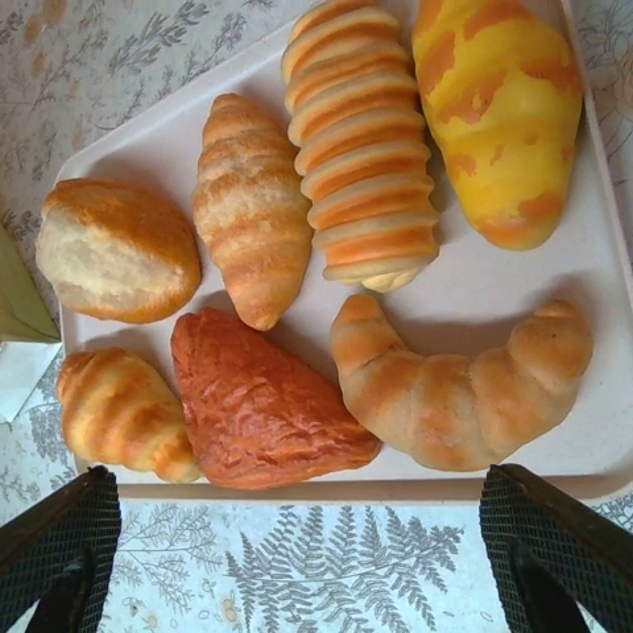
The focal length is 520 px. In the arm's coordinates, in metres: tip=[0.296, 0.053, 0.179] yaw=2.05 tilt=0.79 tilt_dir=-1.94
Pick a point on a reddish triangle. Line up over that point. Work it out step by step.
Reddish triangle: pixel (263, 402)
Where the gripper would land: (480, 425)
Offset right in the picture ≈ -0.105 m
Offset up in the picture ≈ 0.007 m
Picture right, in the arm's axes = (cos(yaw), sin(yaw)) = (cos(2.05), sin(2.05)) = (-0.461, 0.887)
Picture up, in the arm's axes = (-sin(yaw), cos(yaw)) = (-0.887, -0.461)
Move = offset right × picture right + offset up × picture up = -0.105 × (-0.461, 0.887) + 0.007 × (-0.887, -0.461) = (0.042, -0.096) m
New position = tip + move = (0.296, 0.053) + (0.042, -0.096) = (0.338, -0.043) m
Length of the move = √(0.042² + (-0.096)²) = 0.105 m
Lined up to begin with (within 0.02 m)? 0.105 ≥ 0.02, so no
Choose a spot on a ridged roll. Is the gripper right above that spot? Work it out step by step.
Ridged roll: pixel (361, 172)
Where the gripper would land: (480, 425)
Offset right in the picture ≈ -0.046 m
Offset up in the picture ≈ 0.112 m
Picture right, in the arm's axes = (cos(yaw), sin(yaw)) = (cos(2.05), sin(2.05)) = (-0.461, 0.887)
Picture up, in the arm's axes = (-sin(yaw), cos(yaw)) = (-0.887, -0.461)
Move = offset right × picture right + offset up × picture up = -0.046 × (-0.461, 0.887) + 0.112 × (-0.887, -0.461) = (-0.078, -0.092) m
New position = tip + move = (0.296, 0.053) + (-0.078, -0.092) = (0.218, -0.039) m
Length of the move = √((-0.078)² + (-0.092)²) = 0.121 m
Lined up (within 0.02 m)? 0.121 ≥ 0.02, so no
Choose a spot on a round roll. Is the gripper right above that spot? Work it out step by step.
Round roll: pixel (118, 251)
Where the gripper would land: (480, 425)
Offset right in the picture ≈ -0.206 m
Offset up in the picture ≈ 0.097 m
Picture right, in the arm's axes = (cos(yaw), sin(yaw)) = (cos(2.05), sin(2.05)) = (-0.461, 0.887)
Picture up, in the arm's axes = (-sin(yaw), cos(yaw)) = (-0.887, -0.461)
Move = offset right × picture right + offset up × picture up = -0.206 × (-0.461, 0.887) + 0.097 × (-0.887, -0.461) = (0.009, -0.227) m
New position = tip + move = (0.296, 0.053) + (0.009, -0.227) = (0.305, -0.174) m
Length of the move = √(0.009² + (-0.227)²) = 0.227 m
Lined up (within 0.02 m)? 0.227 ≥ 0.02, so no
